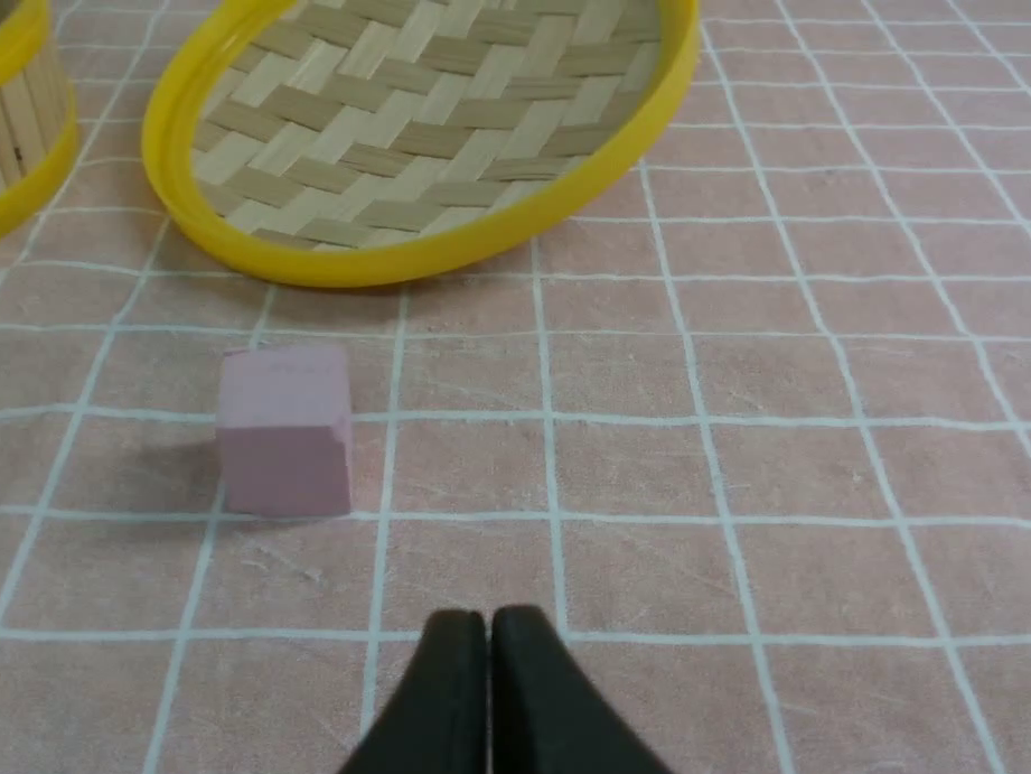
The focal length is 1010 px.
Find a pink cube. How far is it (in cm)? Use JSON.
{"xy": [284, 399], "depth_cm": 27.2}
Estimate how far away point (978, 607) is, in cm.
26.4
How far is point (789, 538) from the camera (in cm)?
28.1
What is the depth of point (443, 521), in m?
0.287
